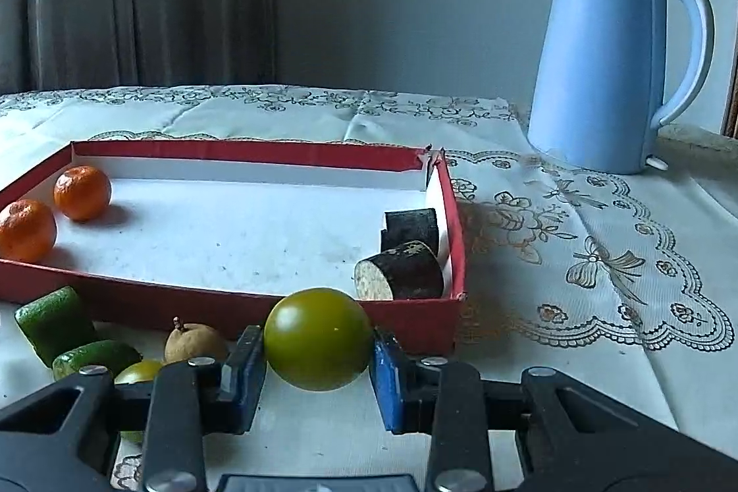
between the round green tomato and the light blue kettle which is further from camera
Options: the round green tomato | the light blue kettle
the light blue kettle
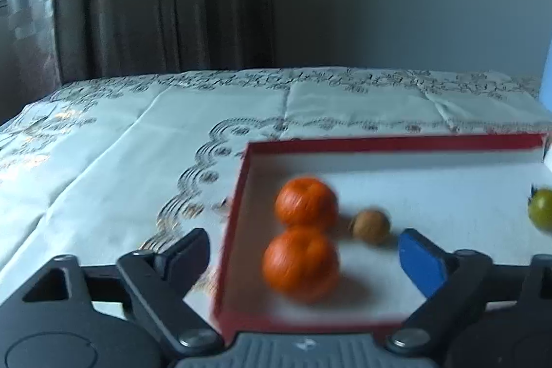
between the red box and the green fruit which is further from camera
Options: the red box | the green fruit
the red box
